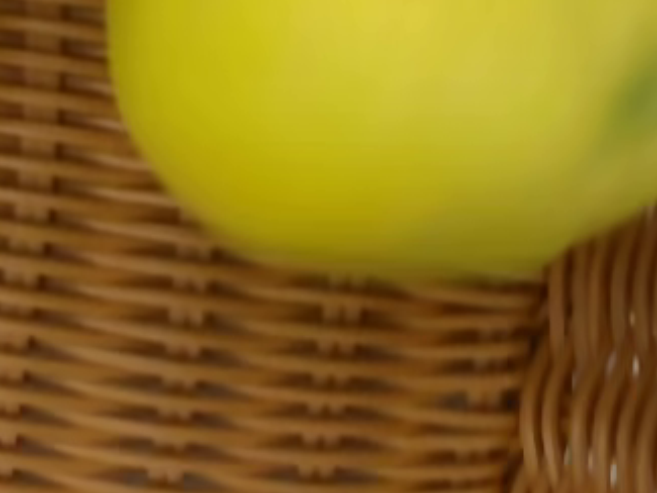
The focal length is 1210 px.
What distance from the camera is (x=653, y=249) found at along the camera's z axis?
0.20m

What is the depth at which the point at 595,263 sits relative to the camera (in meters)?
0.21

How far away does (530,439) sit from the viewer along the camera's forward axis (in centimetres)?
21.4

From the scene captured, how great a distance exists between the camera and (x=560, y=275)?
0.698 ft
